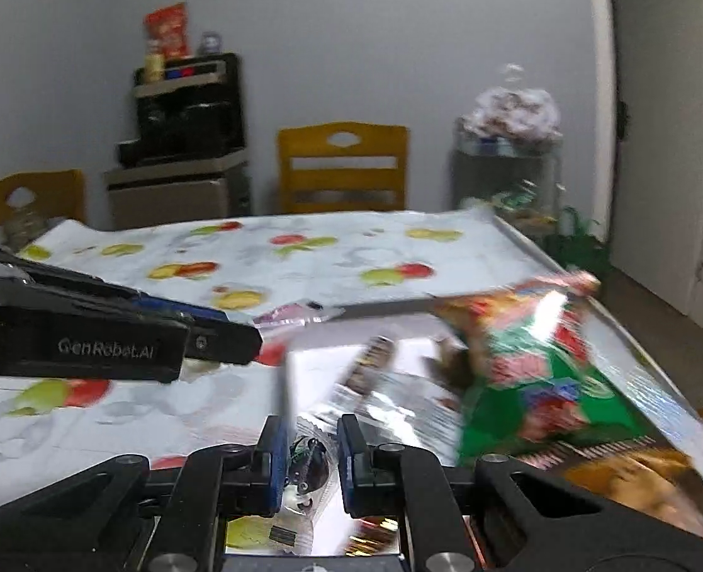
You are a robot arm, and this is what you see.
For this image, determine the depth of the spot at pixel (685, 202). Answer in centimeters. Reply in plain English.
The camera sees the spot at pixel (685, 202) at a depth of 199.1cm.
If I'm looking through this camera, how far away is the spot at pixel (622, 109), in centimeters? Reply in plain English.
Measured from the camera, the spot at pixel (622, 109) is 235.5cm away.
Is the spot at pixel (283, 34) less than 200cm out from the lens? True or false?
True
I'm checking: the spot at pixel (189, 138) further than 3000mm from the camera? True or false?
False
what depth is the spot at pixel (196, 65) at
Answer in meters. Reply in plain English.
The distance from the camera to the spot at pixel (196, 65) is 1.427m.
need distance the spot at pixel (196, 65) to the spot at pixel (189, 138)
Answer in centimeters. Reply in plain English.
The direct distance between the spot at pixel (196, 65) and the spot at pixel (189, 138) works out to 27.5cm.
